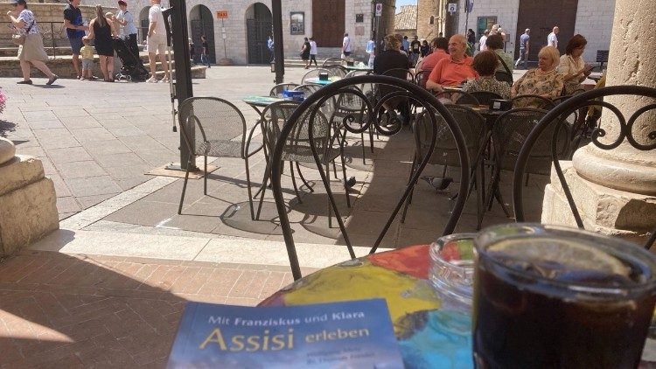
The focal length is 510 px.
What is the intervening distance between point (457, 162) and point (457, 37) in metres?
2.62

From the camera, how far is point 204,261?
3.07 meters

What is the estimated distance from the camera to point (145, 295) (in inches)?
104

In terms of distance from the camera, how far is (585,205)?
2242 mm

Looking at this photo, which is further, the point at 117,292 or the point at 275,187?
the point at 117,292

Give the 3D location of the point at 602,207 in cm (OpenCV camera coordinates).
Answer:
(114, 10, 212)

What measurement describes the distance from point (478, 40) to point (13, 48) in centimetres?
2214

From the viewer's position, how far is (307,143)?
4.03 m

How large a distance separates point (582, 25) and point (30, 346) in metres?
30.1

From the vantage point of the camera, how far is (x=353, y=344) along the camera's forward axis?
663mm

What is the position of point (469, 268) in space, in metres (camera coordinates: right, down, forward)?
(0.27, 0.16, 0.95)

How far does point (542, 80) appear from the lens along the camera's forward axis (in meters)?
5.08

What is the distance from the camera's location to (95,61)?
13773mm

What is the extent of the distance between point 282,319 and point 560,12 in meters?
30.8

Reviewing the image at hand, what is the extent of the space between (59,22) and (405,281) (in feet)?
62.9

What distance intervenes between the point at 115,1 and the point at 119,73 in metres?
21.1

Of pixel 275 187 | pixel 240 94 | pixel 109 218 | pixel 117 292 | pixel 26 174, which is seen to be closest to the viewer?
pixel 275 187

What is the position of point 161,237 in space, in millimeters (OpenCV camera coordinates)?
(-1132, 360, 3447)

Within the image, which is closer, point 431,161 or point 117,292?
point 117,292

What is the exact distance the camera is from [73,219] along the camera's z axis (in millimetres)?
3855

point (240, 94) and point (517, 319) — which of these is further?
point (240, 94)

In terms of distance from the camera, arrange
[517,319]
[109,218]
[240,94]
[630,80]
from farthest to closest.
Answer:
[240,94] → [109,218] → [630,80] → [517,319]

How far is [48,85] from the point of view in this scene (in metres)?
11.2
